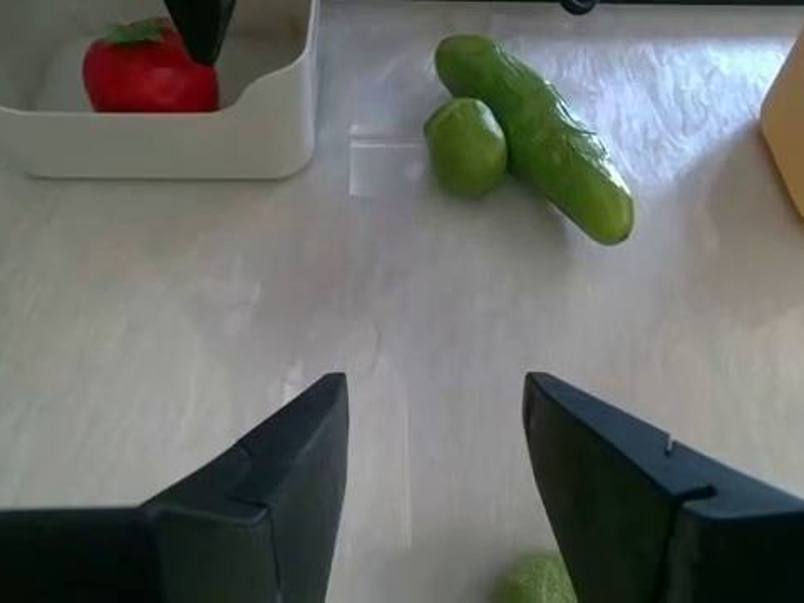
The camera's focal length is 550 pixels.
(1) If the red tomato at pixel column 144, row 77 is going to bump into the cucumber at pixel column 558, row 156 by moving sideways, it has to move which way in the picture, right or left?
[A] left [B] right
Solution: [B] right
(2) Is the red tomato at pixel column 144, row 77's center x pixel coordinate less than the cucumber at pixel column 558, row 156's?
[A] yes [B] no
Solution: [A] yes
